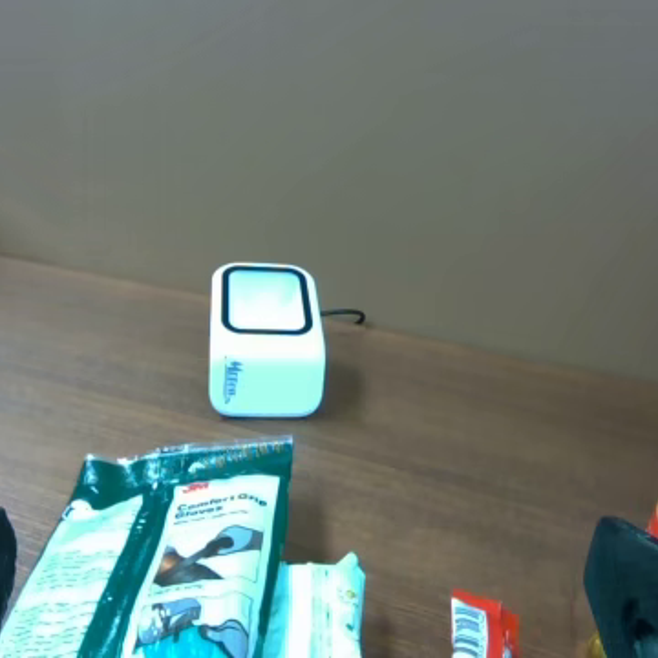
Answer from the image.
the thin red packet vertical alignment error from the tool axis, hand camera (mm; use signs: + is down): 153
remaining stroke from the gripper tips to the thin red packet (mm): 111
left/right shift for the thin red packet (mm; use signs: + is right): 79
